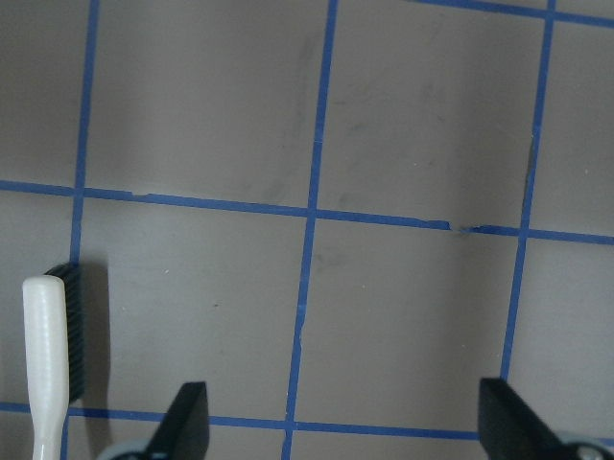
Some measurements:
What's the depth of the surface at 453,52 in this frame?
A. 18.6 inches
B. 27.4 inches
A
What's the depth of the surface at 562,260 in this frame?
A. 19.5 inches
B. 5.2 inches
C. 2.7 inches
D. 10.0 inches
A
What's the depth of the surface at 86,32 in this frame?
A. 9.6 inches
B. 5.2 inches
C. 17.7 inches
C
